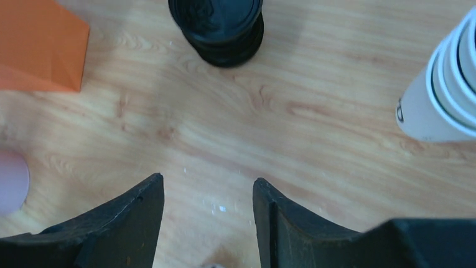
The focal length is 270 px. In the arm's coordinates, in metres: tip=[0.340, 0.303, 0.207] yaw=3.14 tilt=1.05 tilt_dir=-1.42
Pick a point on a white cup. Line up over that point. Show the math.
White cup: pixel (470, 67)
Where the gripper would land: (256, 185)
Offset right in the image ≈ 0.148 m
Offset up in the image ≈ 0.064 m
Image right, in the arm's axes = (cos(yaw), sin(yaw)) = (cos(3.14), sin(3.14)) = (-1.000, 0.002)
Image up, in the arm's axes = (-sin(yaw), cos(yaw)) = (-0.002, -1.000)
Move = offset right × image right + offset up × image up = 0.148 × (-1.000, 0.002) + 0.064 × (-0.002, -1.000) = (-0.148, -0.064) m
Target = tip + move = (0.340, 0.303) + (-0.148, -0.064) = (0.192, 0.239) m
Distance to move = √((-0.148)² + (-0.064)²) = 0.161 m
Lined up already (within 0.02 m)? 0.161 ≥ 0.02, so no
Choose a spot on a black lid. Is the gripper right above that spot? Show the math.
Black lid: pixel (212, 21)
Where the gripper would land: (256, 185)
Offset right in the image ≈ -0.030 m
Offset up in the image ≈ 0.173 m
Image right, in the arm's axes = (cos(yaw), sin(yaw)) = (cos(3.14), sin(3.14)) = (-1.000, 0.002)
Image up, in the arm's axes = (-sin(yaw), cos(yaw)) = (-0.002, -1.000)
Move = offset right × image right + offset up × image up = -0.030 × (-1.000, 0.002) + 0.173 × (-0.002, -1.000) = (0.030, -0.173) m
Target = tip + move = (0.340, 0.303) + (0.030, -0.173) = (0.370, 0.130) m
Distance to move = √(0.030² + (-0.173)²) = 0.176 m
Lined up (within 0.02 m)? 0.176 ≥ 0.02, so no
